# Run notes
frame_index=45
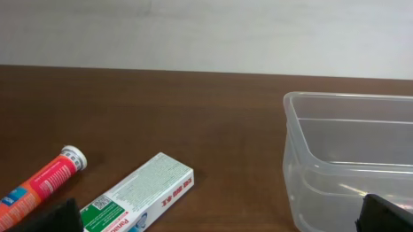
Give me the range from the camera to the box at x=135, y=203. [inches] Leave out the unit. 11.2
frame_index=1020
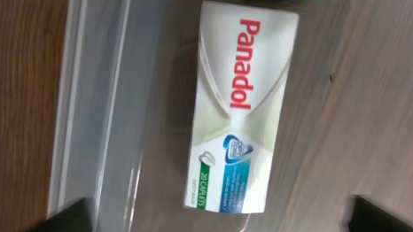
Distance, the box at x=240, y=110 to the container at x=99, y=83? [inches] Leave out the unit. 3.8
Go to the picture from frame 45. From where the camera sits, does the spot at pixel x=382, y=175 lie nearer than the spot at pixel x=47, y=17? Yes
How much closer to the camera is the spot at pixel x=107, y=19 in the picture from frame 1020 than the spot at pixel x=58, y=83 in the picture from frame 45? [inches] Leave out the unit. 15.8
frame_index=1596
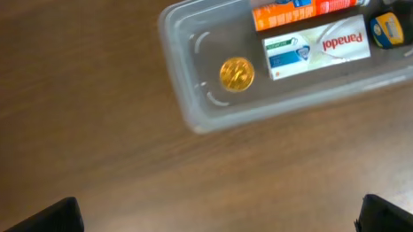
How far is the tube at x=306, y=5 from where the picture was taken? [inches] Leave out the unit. 13.2
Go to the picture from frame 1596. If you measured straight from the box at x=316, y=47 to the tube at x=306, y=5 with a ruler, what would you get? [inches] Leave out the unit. 2.1
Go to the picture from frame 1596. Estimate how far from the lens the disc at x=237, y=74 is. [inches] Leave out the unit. 13.1
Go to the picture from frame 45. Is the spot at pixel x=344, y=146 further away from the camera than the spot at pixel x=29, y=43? No
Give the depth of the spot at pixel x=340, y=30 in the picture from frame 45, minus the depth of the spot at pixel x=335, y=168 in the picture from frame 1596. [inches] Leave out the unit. 7.5
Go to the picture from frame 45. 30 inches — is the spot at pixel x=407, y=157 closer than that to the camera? Yes
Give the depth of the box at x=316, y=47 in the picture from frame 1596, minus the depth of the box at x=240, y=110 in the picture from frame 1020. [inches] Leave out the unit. 6.8
